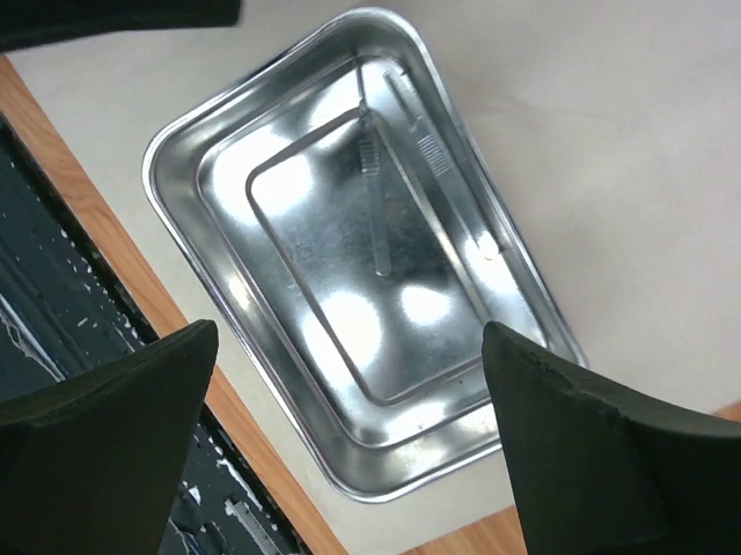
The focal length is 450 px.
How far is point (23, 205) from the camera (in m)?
0.29
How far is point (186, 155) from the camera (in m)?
0.26
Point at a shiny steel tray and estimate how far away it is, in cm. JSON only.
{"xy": [325, 193], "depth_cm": 27.1}
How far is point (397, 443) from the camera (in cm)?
29.6
